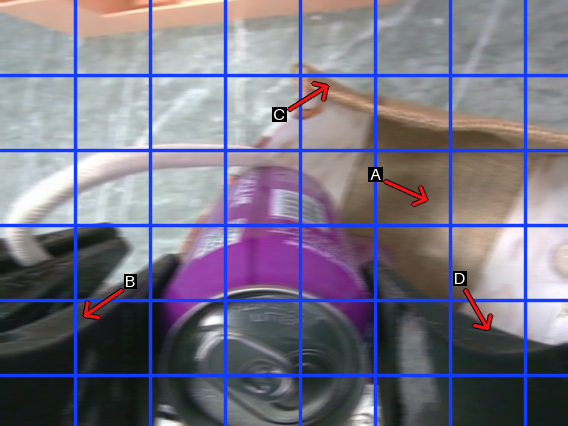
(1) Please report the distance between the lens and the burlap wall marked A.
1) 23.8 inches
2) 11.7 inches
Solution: 2) 11.7 inches
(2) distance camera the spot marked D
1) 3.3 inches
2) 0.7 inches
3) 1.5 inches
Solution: 1) 3.3 inches
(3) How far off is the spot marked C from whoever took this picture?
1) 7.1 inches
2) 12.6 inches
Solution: 1) 7.1 inches
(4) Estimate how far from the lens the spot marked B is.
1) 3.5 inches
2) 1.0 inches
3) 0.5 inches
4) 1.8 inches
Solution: 1) 3.5 inches
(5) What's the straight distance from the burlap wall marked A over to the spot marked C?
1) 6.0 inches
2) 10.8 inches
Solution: 1) 6.0 inches
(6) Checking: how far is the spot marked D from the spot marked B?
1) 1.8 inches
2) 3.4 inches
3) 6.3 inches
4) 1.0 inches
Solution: 2) 3.4 inches
